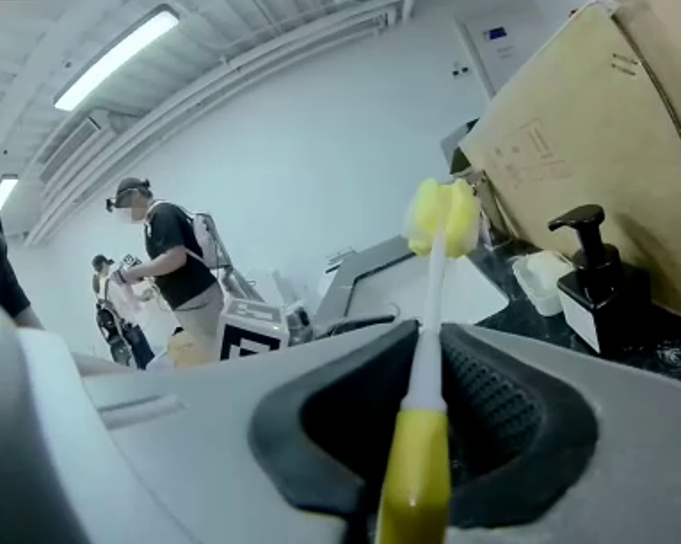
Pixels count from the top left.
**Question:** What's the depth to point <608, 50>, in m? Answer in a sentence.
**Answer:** I'd say 0.06 meters.

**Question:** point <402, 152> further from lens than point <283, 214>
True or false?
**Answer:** false

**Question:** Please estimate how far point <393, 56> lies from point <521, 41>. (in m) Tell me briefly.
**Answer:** Looks like 1.42 meters.

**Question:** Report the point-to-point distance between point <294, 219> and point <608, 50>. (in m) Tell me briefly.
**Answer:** Looks like 2.69 meters.

